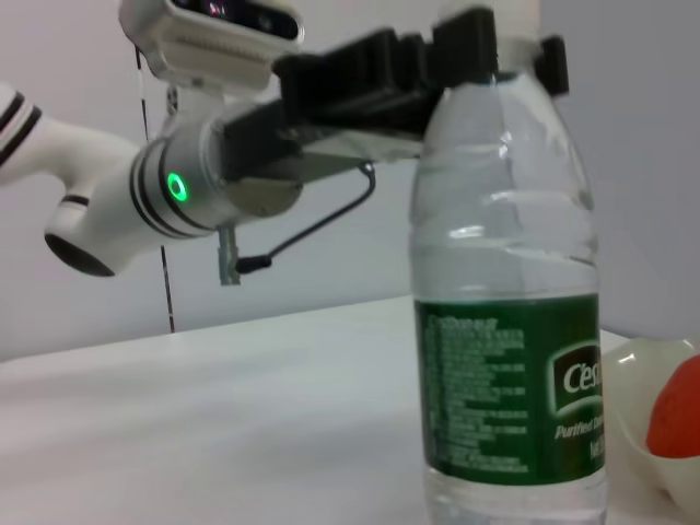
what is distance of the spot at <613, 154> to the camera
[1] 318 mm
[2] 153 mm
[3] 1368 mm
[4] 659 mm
[4]
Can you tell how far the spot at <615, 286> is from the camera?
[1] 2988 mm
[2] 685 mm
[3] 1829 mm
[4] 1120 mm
[2]
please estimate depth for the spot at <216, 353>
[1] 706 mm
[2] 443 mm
[1]
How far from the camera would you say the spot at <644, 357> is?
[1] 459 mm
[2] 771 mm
[1]
